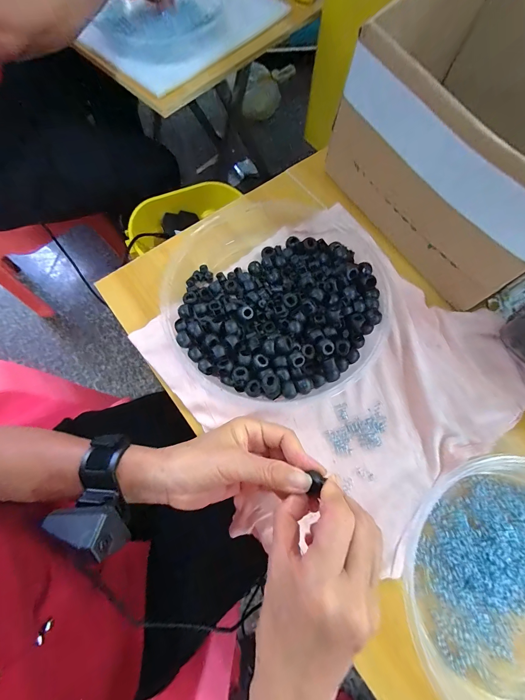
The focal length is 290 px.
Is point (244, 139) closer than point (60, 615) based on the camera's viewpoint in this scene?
No

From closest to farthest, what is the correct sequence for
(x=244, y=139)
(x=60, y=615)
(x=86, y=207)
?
1. (x=60, y=615)
2. (x=86, y=207)
3. (x=244, y=139)

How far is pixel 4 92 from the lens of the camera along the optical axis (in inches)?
17.81

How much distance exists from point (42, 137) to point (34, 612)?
0.699m

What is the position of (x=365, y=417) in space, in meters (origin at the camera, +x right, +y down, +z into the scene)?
(0.105, 0.069, 0.298)

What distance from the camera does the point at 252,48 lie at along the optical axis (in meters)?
0.501

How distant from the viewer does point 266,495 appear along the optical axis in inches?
10.71

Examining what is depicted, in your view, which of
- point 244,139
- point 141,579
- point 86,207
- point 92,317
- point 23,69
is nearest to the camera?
point 141,579

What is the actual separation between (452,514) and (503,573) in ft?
0.167

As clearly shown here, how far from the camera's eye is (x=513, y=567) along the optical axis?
0.801 ft

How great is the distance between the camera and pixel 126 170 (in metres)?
0.646

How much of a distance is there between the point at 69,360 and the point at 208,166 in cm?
86.7

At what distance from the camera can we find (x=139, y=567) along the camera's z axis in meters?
0.348

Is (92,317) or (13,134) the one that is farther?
(92,317)

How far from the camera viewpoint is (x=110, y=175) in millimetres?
634

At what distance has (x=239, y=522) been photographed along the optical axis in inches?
10.63

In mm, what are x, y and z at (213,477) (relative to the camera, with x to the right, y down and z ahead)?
(-38, 99, 227)

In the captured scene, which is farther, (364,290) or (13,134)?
(13,134)

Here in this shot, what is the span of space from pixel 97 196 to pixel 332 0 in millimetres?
581

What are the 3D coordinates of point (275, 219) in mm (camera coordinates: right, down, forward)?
(16, -166, 369)

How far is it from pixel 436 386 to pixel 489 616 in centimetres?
19.2

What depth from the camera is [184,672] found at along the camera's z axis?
350 millimetres

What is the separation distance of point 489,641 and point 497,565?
59mm
